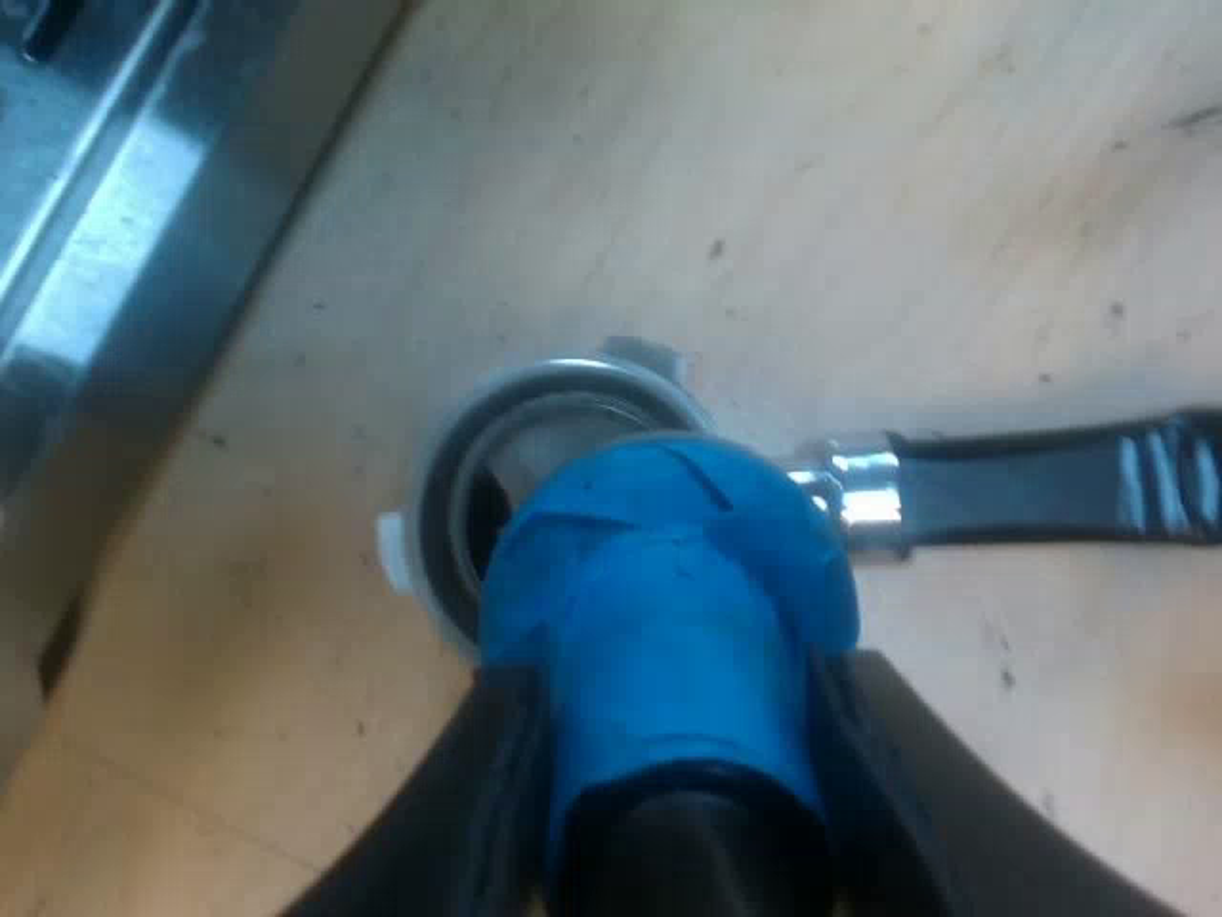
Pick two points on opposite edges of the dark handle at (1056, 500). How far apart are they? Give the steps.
Physical span ≈ 2.1 cm
Edge pixels: (1056, 433), (1057, 540)
Span in the image = √((1057 - 1056)² + (540 - 433)²) = 107 px
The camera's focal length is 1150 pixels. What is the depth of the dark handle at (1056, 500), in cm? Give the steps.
Distance = focal length × physical span / span in the image = 1150 × 2.1 / 107 = 22.6 cm
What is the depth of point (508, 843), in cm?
8.8
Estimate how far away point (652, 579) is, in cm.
13.0
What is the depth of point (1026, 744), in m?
0.240
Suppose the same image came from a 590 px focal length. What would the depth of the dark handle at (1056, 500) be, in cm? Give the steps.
Distance = focal length × physical span / span in the image = 590 × 2.1 / 107 = 11.6 cm
